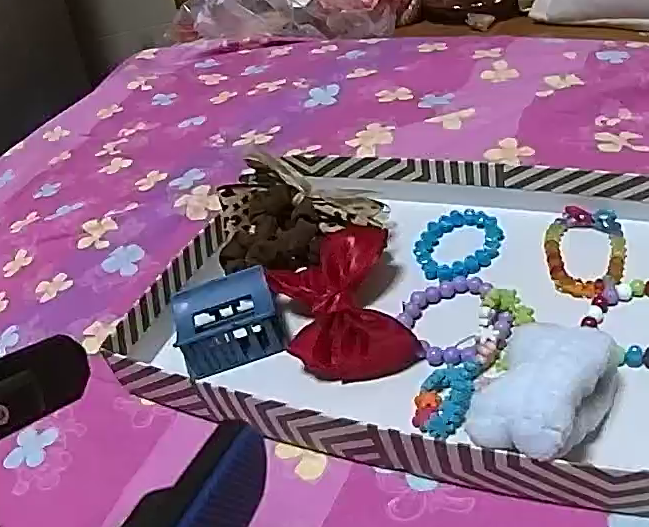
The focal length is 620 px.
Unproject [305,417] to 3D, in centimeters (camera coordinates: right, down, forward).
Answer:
(-1.0, 7.0, 27.5)

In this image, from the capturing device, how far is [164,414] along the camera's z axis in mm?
349

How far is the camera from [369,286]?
0.393 meters

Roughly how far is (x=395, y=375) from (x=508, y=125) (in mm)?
295

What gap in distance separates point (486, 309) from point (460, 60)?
476 mm

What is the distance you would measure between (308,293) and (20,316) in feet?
0.920

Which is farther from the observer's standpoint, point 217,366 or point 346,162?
point 346,162

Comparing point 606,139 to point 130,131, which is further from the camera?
point 130,131

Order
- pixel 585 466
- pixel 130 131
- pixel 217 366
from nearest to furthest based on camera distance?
pixel 585 466 < pixel 217 366 < pixel 130 131

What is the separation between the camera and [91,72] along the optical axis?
1.897m

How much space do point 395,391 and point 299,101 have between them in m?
0.466

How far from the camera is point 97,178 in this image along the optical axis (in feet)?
2.222

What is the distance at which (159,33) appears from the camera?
5.572ft

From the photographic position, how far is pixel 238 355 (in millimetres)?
357

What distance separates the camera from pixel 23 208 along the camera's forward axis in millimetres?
669

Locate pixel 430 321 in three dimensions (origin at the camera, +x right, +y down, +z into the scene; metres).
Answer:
(0.061, 0.034, 0.352)

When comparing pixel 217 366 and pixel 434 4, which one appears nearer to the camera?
pixel 217 366

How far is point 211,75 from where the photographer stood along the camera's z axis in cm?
87.2

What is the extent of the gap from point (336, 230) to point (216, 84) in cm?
50.2

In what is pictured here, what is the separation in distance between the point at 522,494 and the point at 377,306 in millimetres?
160

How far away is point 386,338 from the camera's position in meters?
0.324

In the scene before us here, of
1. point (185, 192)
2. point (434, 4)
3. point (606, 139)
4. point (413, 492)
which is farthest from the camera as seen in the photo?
point (434, 4)

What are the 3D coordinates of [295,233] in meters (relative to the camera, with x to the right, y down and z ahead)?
(-0.020, -0.020, 0.416)
